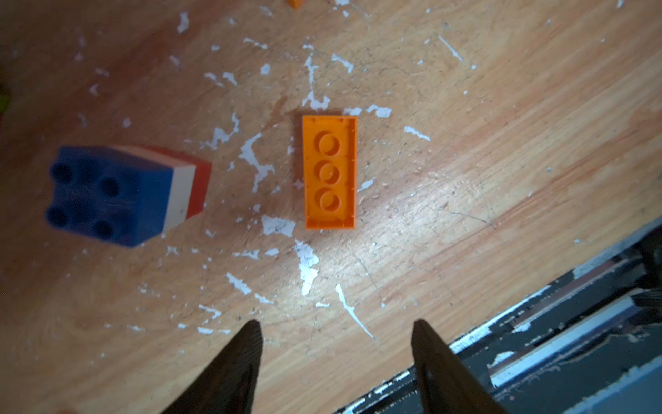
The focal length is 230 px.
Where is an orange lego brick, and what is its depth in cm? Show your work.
Pixel: (329, 132)
Opposite edges: (304, 172), (356, 172)
Size in pixels = 356 - 304 = 52 px
Physical size: about 3.2 cm
Distance = focal length * physical size / size in pixels = 230 * 3.2 / 52 = 14.2 cm
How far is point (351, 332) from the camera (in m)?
0.175
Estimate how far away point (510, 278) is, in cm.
17.6
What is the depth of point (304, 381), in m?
0.180
